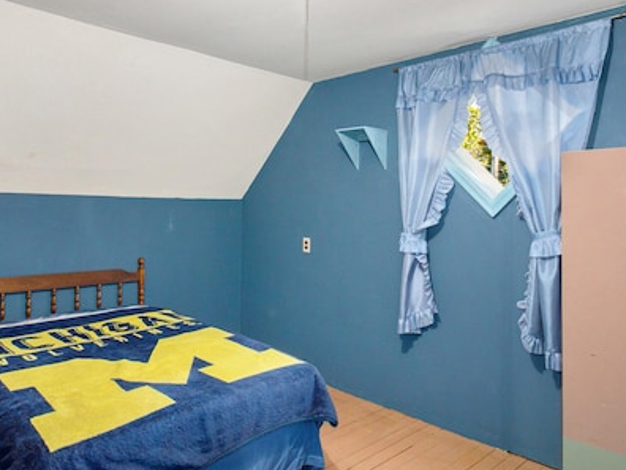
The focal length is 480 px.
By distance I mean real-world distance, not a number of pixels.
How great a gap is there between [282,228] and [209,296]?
0.95m

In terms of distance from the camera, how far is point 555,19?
271 centimetres

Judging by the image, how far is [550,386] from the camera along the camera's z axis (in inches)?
111

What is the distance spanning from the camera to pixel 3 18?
7.59 ft

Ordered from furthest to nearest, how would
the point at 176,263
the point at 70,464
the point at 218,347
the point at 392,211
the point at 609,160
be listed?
the point at 176,263
the point at 392,211
the point at 218,347
the point at 609,160
the point at 70,464

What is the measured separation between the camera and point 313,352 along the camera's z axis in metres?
4.05

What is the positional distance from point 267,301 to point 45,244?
1941 mm

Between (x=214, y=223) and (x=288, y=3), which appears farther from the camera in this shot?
(x=214, y=223)

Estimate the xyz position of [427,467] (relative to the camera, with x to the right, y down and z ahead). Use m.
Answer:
(0.63, 1.29, 2.80)

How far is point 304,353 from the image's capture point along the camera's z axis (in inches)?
162

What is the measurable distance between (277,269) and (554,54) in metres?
2.66

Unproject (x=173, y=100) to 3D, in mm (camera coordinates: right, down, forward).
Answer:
(-1010, -966, 3342)

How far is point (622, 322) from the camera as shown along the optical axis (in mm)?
2208

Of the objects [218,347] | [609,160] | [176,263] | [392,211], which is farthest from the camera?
[176,263]

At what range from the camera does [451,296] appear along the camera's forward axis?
320 centimetres

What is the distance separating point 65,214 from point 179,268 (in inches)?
43.0

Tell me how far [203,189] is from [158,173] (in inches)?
20.4

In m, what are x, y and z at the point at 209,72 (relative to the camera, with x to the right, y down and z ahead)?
(-0.74, -1.15, 3.30)

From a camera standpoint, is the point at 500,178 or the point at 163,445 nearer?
the point at 163,445

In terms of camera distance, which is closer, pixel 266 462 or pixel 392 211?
pixel 266 462

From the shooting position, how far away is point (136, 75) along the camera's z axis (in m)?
3.01

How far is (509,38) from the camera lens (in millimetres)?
2936

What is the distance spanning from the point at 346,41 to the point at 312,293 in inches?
79.2
